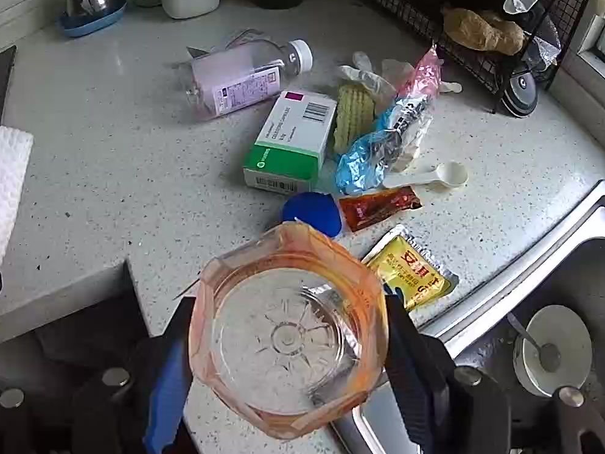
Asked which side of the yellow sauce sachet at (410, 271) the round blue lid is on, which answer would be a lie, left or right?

Right.

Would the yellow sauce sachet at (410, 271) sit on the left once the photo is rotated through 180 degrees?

Yes.

